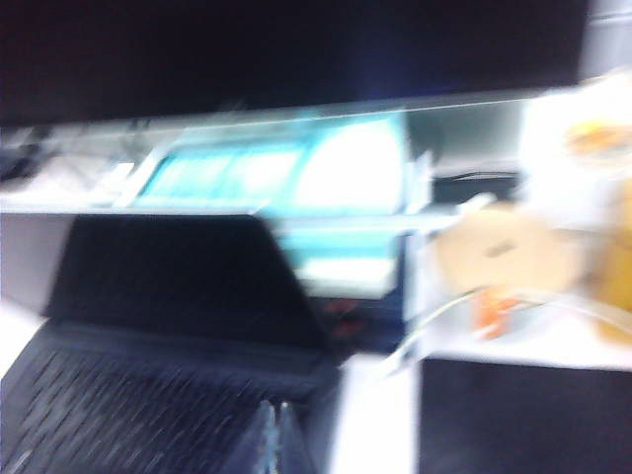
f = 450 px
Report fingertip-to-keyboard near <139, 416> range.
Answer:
326 millimetres.
